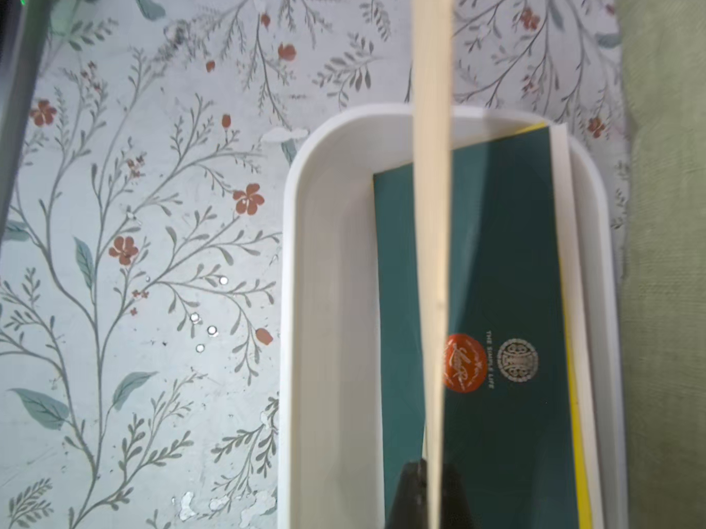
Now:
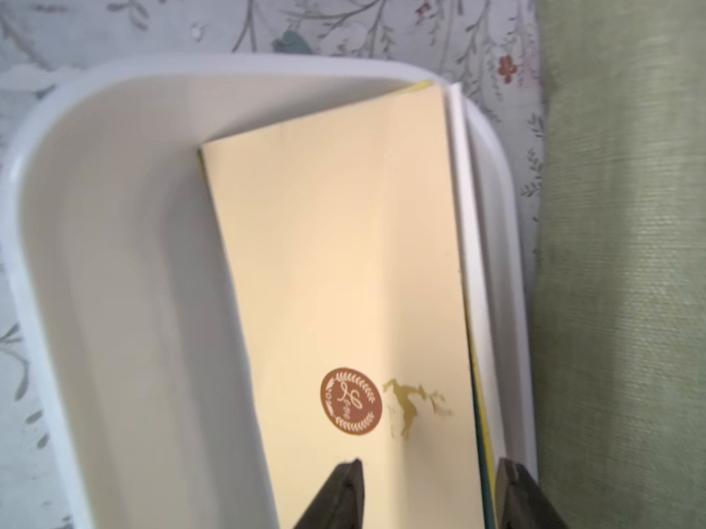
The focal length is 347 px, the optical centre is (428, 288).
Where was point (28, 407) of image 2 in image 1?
[235, 341]
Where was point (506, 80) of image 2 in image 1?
[595, 135]
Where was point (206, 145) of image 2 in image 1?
[378, 173]
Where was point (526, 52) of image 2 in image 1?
[613, 115]
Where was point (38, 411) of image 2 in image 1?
[241, 344]
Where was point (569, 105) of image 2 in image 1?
[648, 136]
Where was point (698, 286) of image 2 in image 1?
out of view
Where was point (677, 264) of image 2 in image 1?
out of view
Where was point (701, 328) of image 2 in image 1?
out of view
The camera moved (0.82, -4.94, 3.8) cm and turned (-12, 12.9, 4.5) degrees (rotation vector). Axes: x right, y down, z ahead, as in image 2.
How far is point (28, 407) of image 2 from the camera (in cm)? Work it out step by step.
Same point in image 1: (235, 341)
Lens distortion: small, but non-square pixels can throw off triangulation
Depth by eye: about 15.1 cm
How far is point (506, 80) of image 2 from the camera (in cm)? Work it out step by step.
Same point in image 1: (595, 135)
Lens distortion: small, but non-square pixels can throw off triangulation
Depth by eye: about 21.9 cm
